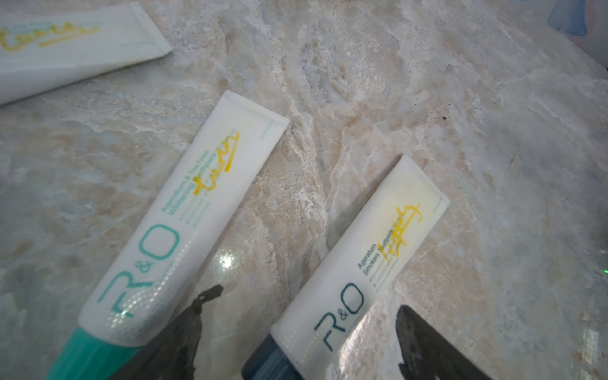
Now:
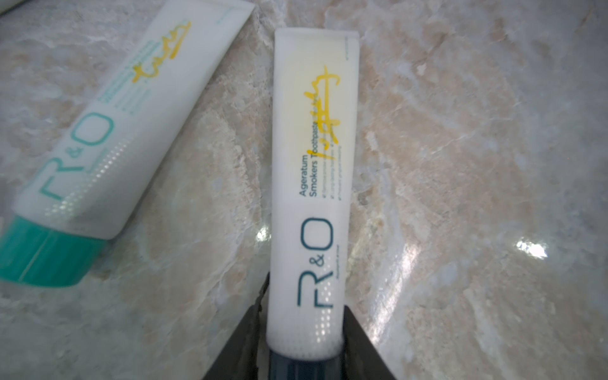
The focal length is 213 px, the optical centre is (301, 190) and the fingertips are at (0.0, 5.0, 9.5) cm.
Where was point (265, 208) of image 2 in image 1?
[292, 301]
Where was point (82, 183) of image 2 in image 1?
[151, 298]
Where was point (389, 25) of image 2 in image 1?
[388, 147]
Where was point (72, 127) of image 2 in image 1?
[138, 236]
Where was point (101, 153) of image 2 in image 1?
[168, 267]
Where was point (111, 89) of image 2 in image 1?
[174, 200]
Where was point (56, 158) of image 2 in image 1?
[126, 272]
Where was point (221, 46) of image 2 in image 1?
[264, 159]
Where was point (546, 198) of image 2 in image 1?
[495, 296]
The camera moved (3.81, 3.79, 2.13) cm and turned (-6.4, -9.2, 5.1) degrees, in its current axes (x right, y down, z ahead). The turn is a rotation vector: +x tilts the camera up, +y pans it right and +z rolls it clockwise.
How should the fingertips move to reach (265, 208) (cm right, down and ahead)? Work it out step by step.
In image 1: (292, 301)
Lens distortion: small
With the camera's turn undone = (292, 301) rotated by (6.4, 9.2, -5.1) degrees = (334, 272)
Shift in x = 334 - 265 = 69 px
Pixels from centre = 334 - 301 = 33 px
Depth = (focal length × move right - pixels from centre × move ahead) / shift = (213 × 3.81 - 33 × 2.13) / 69 = (811.53 - 70.29) / 69 = 741.24 / 69 = 10.7 cm
Right of the camera = (x - centre x) × depth / focal length = (265 - 301) × 10.7 / 213 = -1.8 cm
Down from the camera = (y - centre y) × depth / focal length = (208 - 190) × 10.7 / 213 = 0.9 cm
Offset = (right, down, depth) - fingertips = (-1.8, 0.9, 10.7) - (0.0, 5.0, 9.5) = (-1.8, -4.1, 1.2) cm
Is that point where the fingertips would close? no
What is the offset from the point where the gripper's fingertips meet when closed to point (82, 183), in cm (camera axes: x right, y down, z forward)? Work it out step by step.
In image 1: (151, 298)
Lens distortion: small
With the camera's turn undone = (151, 298) rotated by (6.4, 9.2, -5.1) degrees = (210, 272)
Shift in x = 210 - 82 = 128 px
Pixels from centre = 210 - 301 = -91 px
Depth = (focal length × move right - pixels from centre × move ahead) / shift = (213 × 3.81 - (-91) × 2.13) / 128 = (811.53 - (-193.83)) / 128 = 1005.36 / 128 = 7.9 cm
Right of the camera = (x - centre x) × depth / focal length = (82 - 301) × 7.9 / 213 = -8.1 cm
Down from the camera = (y - centre y) × depth / focal length = (183 - 190) × 7.9 / 213 = -0.3 cm
Offset = (right, down, depth) - fingertips = (-8.1, -0.3, 7.9) - (0.0, 5.0, 9.5) = (-8.1, -5.3, -1.6) cm
Is that point where the fingertips would close? no
